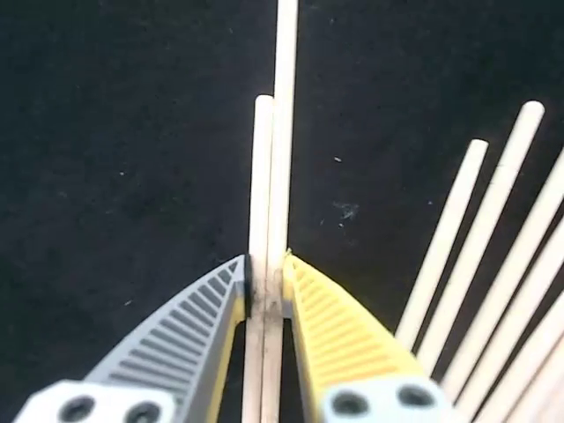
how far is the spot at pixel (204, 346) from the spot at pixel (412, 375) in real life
About 4.5 cm, straight-line.
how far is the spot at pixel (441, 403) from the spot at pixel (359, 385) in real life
About 1.5 cm, straight-line.
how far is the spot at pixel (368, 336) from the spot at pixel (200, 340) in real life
About 3.9 cm, straight-line.
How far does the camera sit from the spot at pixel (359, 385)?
Around 7.7 cm.
